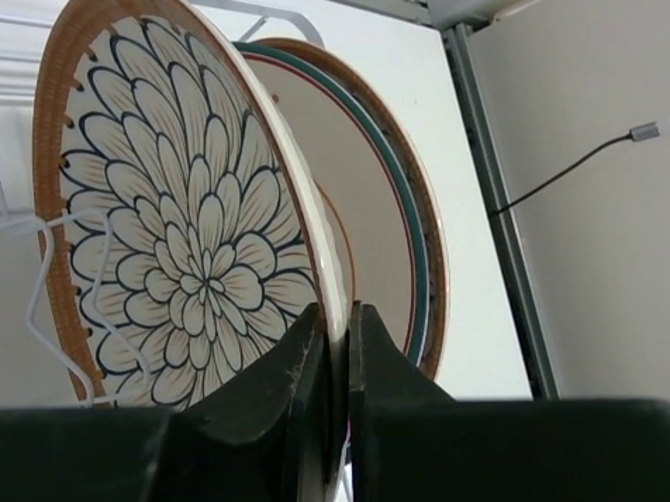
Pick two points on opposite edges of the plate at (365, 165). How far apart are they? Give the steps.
Actual size ≈ 13.2 cm
Edges: (301, 43), (440, 355)
Size in the image = sqrt((440 - 301)^2 + (355 - 43)^2) = 342 px
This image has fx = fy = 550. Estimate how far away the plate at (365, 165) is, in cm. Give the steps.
Distance = focal length * actual size / size in the image = 550 * 13.2 / 342 = 21.2 cm
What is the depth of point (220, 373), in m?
0.18
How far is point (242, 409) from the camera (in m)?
0.08
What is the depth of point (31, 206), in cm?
28.9
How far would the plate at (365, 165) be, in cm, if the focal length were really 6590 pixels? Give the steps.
Distance = focal length * actual size / size in the image = 6590 * 13.2 / 342 = 254.4 cm
